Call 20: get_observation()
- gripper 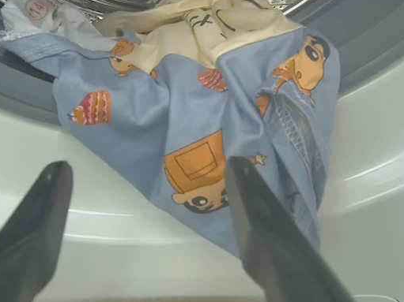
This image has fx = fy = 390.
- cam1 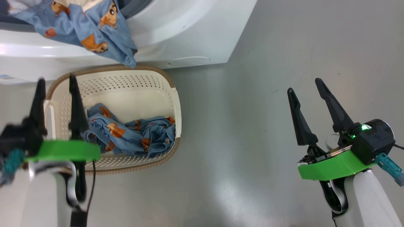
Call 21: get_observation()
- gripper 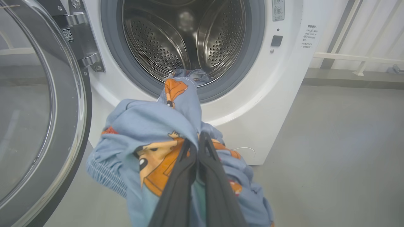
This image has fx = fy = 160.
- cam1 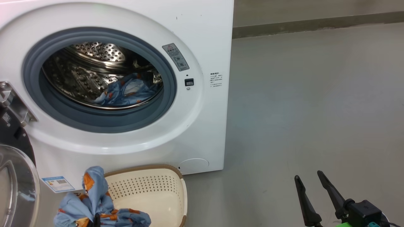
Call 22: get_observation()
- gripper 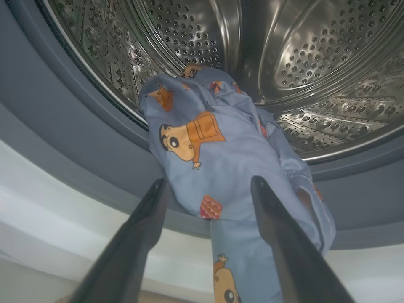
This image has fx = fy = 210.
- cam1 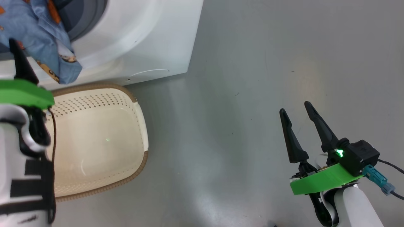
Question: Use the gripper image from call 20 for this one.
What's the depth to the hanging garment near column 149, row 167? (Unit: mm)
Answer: 199 mm

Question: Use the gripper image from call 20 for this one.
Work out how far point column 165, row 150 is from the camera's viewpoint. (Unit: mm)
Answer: 188 mm

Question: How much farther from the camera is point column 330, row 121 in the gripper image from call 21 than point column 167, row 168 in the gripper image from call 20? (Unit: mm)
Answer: 617 mm

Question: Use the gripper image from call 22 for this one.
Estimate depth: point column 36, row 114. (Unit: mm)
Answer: 149 mm

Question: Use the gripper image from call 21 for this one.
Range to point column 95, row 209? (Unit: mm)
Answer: 455 mm

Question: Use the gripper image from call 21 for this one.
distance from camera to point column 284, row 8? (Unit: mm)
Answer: 293 mm

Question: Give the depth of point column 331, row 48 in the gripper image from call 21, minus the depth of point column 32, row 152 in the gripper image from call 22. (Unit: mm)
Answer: 1030 mm

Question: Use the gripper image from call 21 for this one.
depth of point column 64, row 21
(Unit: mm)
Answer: 236 mm

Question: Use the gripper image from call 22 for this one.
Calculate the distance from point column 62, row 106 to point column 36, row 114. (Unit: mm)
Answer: 26 mm

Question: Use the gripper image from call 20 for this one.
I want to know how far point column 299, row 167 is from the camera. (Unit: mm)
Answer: 188 mm

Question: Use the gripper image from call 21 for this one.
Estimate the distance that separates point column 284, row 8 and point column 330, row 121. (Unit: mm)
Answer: 786 mm

